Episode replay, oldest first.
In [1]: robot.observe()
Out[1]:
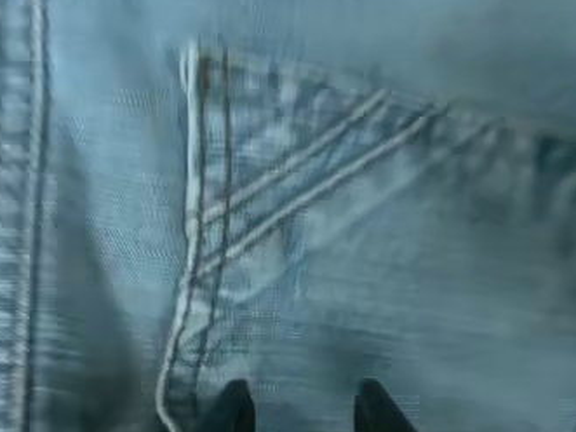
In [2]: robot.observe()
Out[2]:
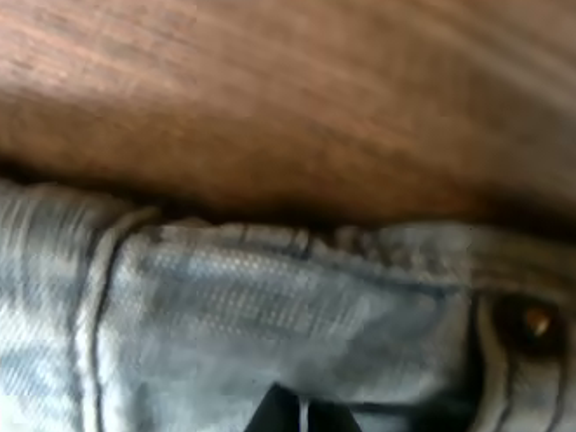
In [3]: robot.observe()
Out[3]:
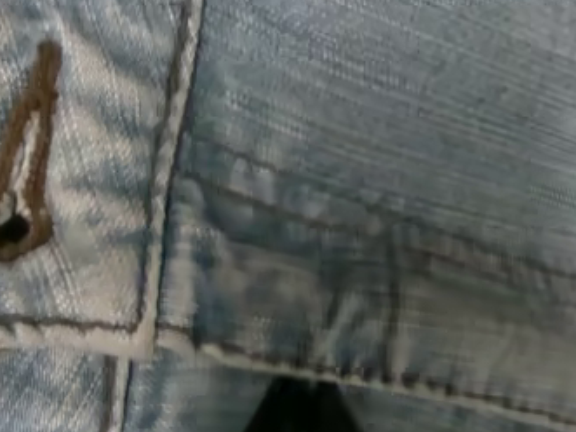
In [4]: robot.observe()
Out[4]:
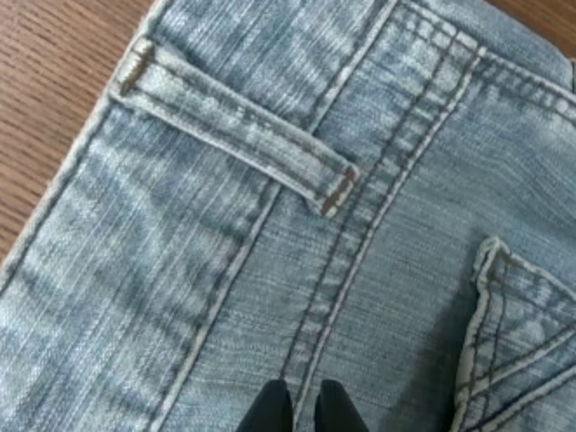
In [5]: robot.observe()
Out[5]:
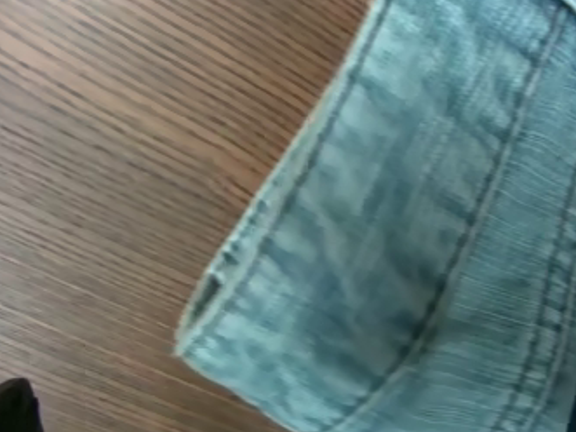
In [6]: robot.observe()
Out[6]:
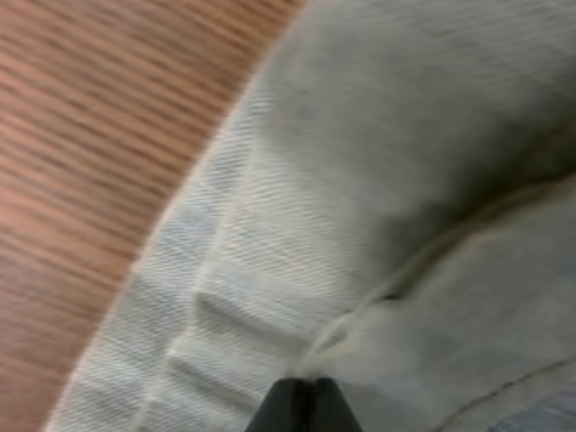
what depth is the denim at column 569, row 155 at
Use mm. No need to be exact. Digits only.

105

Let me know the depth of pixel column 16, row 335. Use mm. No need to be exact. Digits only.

122

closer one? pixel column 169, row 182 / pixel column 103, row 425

pixel column 169, row 182

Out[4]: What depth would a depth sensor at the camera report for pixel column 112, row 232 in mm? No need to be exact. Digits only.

160

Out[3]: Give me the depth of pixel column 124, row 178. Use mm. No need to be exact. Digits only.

92

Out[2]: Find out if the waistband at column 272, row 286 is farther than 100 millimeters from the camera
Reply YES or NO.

NO

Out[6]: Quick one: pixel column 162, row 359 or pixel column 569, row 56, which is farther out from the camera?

pixel column 162, row 359

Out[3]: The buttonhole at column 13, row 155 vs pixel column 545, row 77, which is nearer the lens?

buttonhole at column 13, row 155

